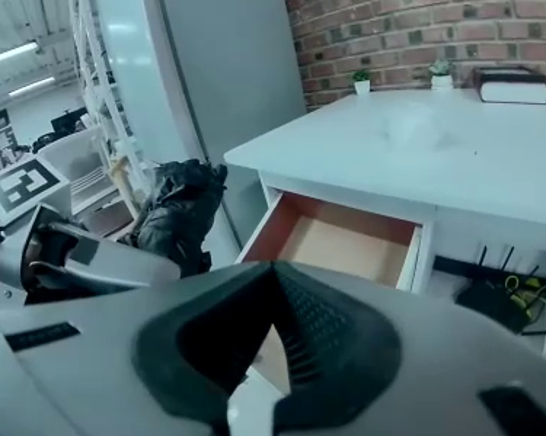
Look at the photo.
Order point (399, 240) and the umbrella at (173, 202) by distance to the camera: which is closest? The umbrella at (173, 202)
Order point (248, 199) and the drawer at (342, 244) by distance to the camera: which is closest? The drawer at (342, 244)
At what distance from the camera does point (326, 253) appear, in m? 0.484 meters
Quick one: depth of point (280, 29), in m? 0.602 meters
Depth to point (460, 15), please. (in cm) 32.6 centimeters
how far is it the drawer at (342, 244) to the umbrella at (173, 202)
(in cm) 36.9 centimeters
